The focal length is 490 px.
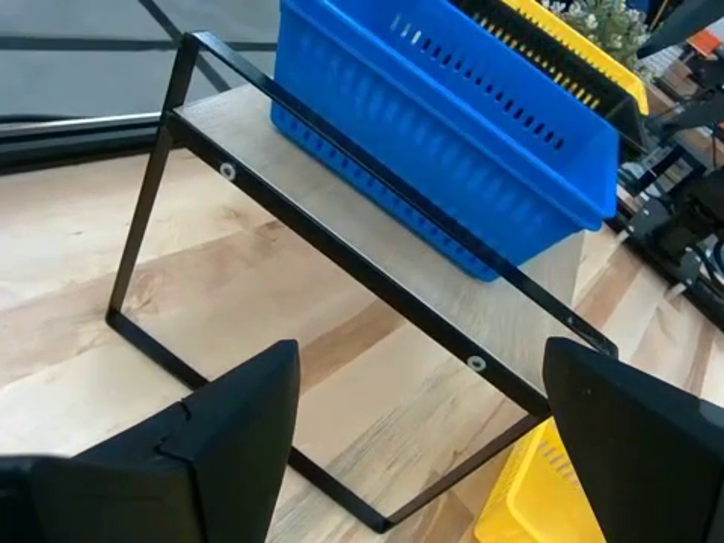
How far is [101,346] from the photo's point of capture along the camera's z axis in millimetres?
278

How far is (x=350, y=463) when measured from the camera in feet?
0.98

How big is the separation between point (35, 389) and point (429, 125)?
9.11 inches

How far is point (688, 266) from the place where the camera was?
0.71 metres

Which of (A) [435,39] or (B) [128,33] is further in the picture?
(B) [128,33]

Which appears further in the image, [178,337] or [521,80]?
[178,337]

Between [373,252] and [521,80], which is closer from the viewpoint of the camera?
[373,252]

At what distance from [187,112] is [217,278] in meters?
0.16

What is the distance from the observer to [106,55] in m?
1.73

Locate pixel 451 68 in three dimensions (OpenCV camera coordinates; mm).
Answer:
(54, -121, 290)

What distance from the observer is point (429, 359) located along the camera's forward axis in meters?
0.39

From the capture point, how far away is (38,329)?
26.8 centimetres

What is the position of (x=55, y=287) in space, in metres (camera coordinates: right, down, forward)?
(-0.178, 0.009, 0.287)

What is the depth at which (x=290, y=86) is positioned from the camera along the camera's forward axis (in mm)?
218

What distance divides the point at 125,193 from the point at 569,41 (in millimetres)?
405

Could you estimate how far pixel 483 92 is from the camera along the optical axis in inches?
11.32

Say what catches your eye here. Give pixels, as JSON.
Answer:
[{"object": "shelf", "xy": [531, 308]}]

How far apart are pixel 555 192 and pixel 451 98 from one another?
0.170ft
